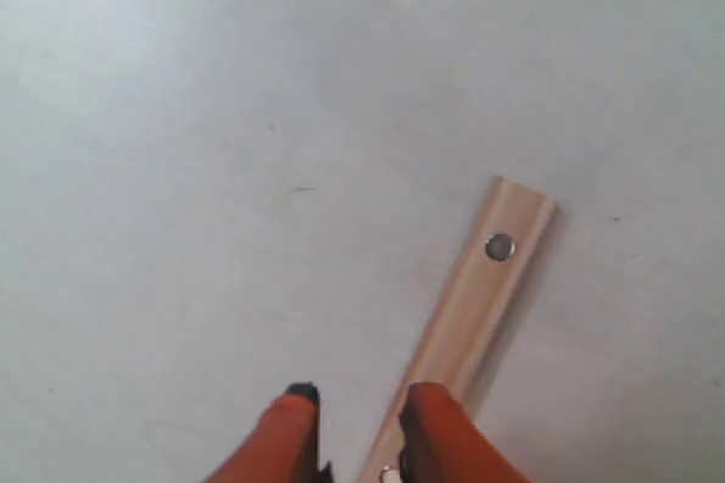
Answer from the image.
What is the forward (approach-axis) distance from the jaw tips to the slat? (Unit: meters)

Approx. 0.05 meters.

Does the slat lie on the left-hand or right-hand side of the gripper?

Right.

